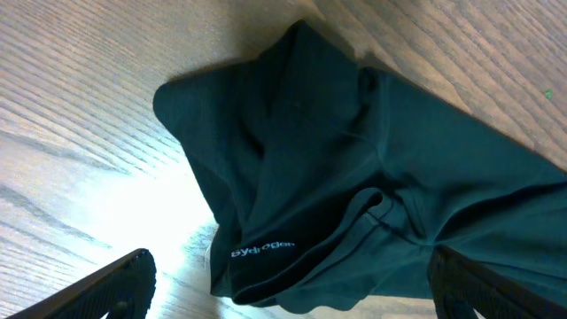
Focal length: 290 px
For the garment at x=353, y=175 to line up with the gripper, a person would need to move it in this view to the left.
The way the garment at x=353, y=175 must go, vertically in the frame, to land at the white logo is down.
